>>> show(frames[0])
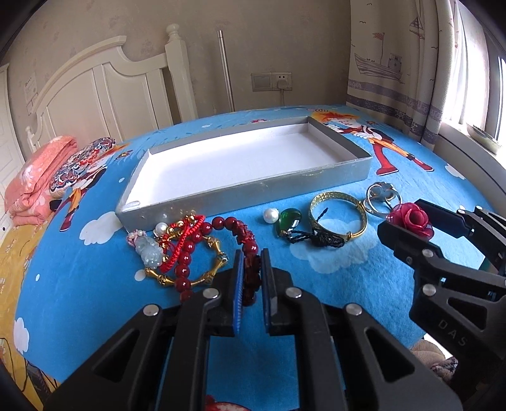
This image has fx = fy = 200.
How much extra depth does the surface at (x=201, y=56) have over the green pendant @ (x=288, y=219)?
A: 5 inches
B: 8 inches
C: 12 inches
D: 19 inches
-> D: 19 inches
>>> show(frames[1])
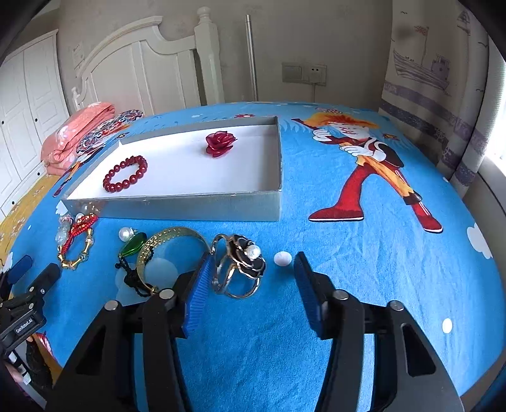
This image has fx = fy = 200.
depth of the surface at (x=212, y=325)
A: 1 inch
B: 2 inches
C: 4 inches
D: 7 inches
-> C: 4 inches
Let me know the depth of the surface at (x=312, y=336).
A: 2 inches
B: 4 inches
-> B: 4 inches
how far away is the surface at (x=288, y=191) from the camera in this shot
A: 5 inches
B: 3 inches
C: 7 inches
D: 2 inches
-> C: 7 inches
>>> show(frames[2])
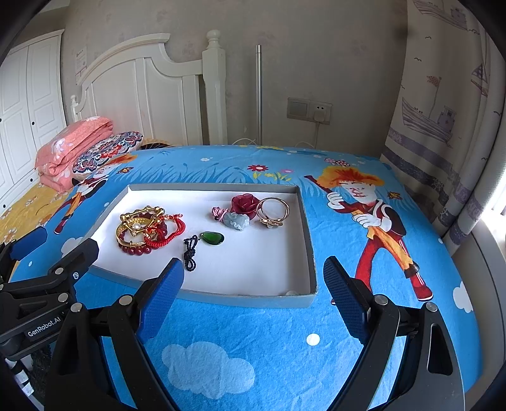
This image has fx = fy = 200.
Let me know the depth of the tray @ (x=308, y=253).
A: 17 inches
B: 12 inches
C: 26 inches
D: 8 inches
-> D: 8 inches
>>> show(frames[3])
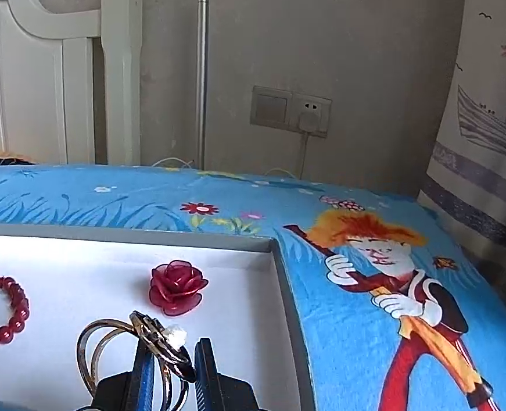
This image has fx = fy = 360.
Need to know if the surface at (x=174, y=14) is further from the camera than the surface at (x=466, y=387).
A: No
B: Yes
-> B: Yes
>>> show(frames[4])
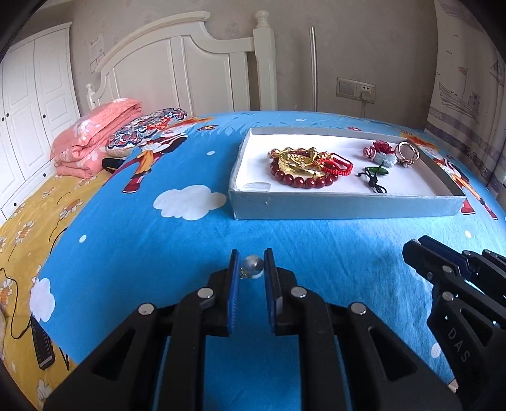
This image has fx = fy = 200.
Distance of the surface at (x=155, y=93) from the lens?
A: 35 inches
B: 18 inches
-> A: 35 inches
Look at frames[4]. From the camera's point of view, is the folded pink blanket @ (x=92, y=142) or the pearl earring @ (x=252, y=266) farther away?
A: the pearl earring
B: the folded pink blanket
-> B: the folded pink blanket
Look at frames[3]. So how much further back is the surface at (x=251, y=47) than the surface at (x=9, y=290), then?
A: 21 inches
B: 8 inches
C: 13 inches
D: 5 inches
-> A: 21 inches
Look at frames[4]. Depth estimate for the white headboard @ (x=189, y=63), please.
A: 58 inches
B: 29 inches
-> B: 29 inches
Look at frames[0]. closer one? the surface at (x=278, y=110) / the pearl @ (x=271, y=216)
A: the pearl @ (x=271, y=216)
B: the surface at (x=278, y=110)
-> A: the pearl @ (x=271, y=216)
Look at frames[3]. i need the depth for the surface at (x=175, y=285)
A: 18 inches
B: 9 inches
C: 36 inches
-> B: 9 inches
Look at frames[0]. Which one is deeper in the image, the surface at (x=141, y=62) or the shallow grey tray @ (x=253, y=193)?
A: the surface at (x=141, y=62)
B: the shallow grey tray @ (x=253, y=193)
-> A: the surface at (x=141, y=62)
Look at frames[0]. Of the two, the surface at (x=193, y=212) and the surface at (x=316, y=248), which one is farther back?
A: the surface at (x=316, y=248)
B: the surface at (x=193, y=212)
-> B: the surface at (x=193, y=212)
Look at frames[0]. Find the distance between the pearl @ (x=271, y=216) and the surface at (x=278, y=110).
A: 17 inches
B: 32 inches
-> A: 17 inches
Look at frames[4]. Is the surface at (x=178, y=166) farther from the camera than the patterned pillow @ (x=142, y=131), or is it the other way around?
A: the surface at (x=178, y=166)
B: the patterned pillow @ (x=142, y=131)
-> B: the patterned pillow @ (x=142, y=131)
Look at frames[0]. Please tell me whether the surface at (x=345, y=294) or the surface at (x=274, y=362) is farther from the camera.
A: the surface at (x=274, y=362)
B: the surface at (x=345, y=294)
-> B: the surface at (x=345, y=294)
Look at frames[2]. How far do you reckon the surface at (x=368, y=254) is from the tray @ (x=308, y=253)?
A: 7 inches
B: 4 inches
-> B: 4 inches
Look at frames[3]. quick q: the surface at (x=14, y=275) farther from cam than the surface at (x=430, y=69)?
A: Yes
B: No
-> B: No
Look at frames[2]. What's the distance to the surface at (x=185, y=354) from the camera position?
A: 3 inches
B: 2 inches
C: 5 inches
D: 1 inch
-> C: 5 inches
